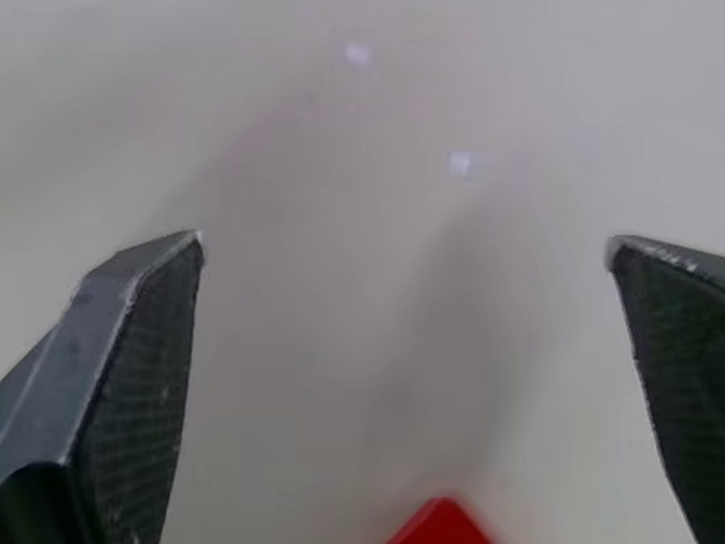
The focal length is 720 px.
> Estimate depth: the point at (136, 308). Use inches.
The depth is 3 inches.
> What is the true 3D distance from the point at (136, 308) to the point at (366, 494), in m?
approx 0.06 metres
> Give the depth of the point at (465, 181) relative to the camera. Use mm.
140 millimetres.
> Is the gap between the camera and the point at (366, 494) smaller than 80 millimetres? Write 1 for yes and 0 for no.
0
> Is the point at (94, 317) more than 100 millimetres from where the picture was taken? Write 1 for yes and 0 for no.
0
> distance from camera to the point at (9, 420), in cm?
That's 6 centimetres.
